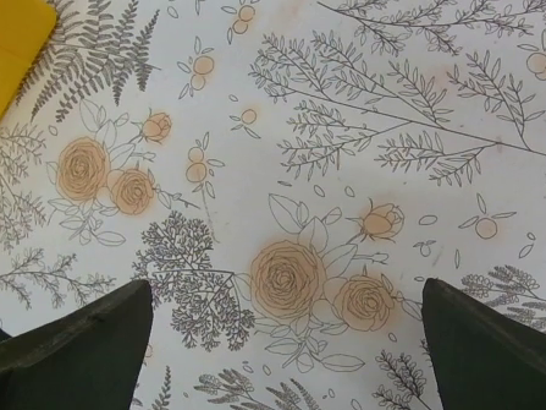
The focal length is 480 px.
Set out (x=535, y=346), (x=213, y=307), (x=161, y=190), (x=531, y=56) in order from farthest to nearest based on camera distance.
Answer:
(x=161, y=190) > (x=213, y=307) > (x=531, y=56) > (x=535, y=346)

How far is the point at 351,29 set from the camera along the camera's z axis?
9.66 inches

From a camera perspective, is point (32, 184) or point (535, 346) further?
point (32, 184)

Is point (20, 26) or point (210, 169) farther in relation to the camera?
point (20, 26)

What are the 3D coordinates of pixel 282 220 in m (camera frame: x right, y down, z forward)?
(0.005, 0.008, 0.245)

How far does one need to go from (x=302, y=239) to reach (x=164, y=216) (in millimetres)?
82

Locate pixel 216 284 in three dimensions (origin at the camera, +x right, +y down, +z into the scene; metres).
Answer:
(-0.030, 0.042, 0.254)

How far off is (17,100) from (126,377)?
0.860 ft

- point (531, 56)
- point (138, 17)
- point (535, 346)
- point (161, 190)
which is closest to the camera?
point (535, 346)

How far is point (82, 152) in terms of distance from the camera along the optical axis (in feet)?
0.98

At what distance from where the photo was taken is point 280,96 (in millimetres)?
255

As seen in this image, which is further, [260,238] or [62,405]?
[260,238]

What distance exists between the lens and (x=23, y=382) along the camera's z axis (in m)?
0.08

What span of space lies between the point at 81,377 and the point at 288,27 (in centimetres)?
21.0

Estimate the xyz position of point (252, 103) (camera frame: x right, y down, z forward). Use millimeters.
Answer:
(-11, -54, 260)

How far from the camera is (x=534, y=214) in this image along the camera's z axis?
203 millimetres

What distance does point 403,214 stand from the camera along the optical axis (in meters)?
0.22

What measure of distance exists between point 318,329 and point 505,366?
0.15 meters

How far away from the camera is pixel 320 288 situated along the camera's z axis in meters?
0.23

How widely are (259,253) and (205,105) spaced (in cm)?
8.8

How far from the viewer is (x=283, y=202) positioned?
0.808 feet

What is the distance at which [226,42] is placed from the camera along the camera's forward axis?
271 millimetres

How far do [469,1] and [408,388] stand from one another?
0.18 metres
